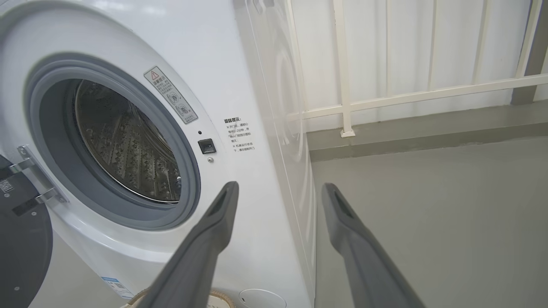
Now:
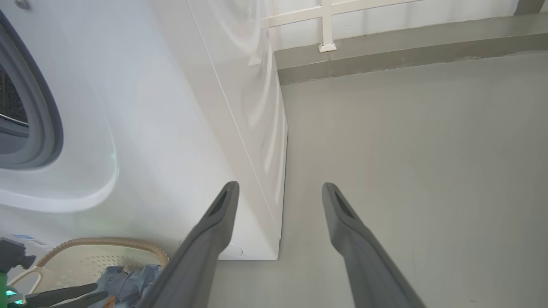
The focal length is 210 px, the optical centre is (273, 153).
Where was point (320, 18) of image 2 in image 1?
[341, 113]
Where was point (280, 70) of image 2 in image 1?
[310, 151]
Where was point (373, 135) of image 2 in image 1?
[391, 211]
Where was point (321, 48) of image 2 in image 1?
[342, 134]
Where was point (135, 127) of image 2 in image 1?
[249, 213]
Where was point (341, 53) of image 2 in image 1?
[360, 139]
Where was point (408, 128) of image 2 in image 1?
[422, 206]
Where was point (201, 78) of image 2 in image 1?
[286, 189]
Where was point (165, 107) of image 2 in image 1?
[270, 205]
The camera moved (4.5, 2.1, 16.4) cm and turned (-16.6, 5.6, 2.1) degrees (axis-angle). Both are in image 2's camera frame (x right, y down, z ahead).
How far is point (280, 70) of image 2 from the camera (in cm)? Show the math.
In image 1: (310, 151)
Lens distortion: small
With the camera's turn undone = (310, 151) rotated by (16.6, -5.6, -2.1) degrees = (289, 88)
Shift in y = 88 - 70 = 18 px
Pixels from centre = 88 - 153 = -65 px
Depth = (focal length · move down - pixels from centre · move ahead) / shift = (210 · 2.1 - (-65) · 16.4) / 18 = (441 - (-1066)) / 18 = 1507 / 18 = 83.7 cm
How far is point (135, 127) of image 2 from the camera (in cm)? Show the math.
In image 1: (249, 213)
Lens distortion: small
With the camera's turn undone = (249, 213) rotated by (16.6, -5.6, -2.1) degrees = (230, 152)
Shift in x = 230 - 135 = 95 px
Pixels from centre = 230 - 273 = -43 px
Depth = (focal length · move right - pixels from centre · move ahead) / shift = (210 · 4.5 - (-43) · 16.4) / 95 = (945 - (-705.2)) / 95 = 1650.2 / 95 = 17.4 cm
